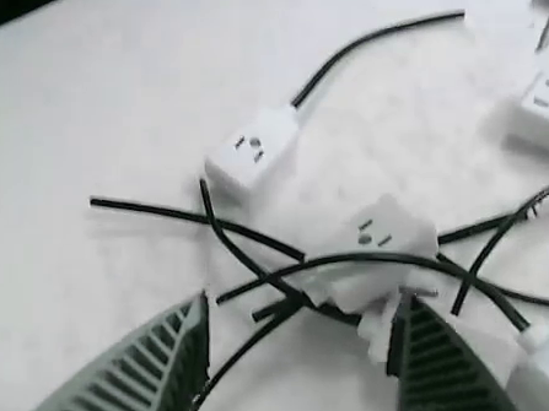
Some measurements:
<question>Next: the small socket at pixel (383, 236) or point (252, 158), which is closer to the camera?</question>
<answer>The small socket at pixel (383, 236).</answer>
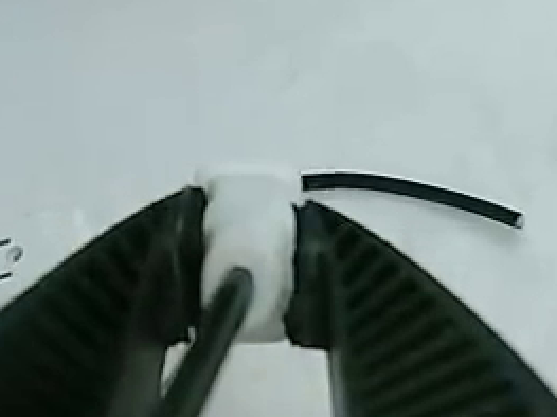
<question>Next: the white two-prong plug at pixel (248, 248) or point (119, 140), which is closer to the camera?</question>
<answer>The white two-prong plug at pixel (248, 248).</answer>
